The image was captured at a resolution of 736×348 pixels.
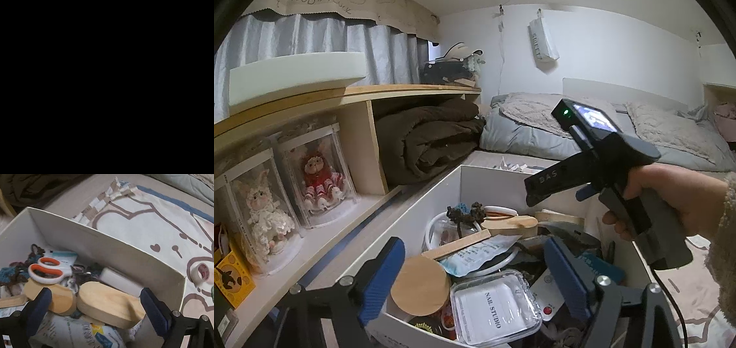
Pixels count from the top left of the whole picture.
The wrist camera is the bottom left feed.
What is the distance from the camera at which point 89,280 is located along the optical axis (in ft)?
0.579

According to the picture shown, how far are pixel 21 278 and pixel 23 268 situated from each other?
0.055 feet

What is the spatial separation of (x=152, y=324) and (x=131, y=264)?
0.084 metres

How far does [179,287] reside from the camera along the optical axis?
11.3 cm

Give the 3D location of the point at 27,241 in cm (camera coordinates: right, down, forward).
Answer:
(-15.4, -3.8, 19.0)

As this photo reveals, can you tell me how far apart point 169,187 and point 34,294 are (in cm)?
63.4

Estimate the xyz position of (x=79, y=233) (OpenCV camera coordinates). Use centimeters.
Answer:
(-3.7, -3.7, 15.2)

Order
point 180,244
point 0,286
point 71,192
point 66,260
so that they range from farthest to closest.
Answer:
point 71,192 → point 180,244 → point 66,260 → point 0,286

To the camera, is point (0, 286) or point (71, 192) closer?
point (0, 286)

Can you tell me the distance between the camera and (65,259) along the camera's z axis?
8.01 inches

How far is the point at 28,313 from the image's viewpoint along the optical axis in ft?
0.208

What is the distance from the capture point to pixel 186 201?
0.370 m

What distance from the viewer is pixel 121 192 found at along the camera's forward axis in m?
0.310

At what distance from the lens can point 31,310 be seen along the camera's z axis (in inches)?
2.69

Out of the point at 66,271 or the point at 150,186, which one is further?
the point at 150,186

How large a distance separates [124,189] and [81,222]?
179 millimetres

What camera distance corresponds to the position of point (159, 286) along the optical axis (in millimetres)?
150

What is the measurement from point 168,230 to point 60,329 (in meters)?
0.317

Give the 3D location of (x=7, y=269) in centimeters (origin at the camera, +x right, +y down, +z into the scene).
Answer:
(-14.7, 1.5, 12.8)

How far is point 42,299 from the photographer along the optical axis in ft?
0.285

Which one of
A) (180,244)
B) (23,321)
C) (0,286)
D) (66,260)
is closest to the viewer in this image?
(23,321)

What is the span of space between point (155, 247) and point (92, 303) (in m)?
0.197
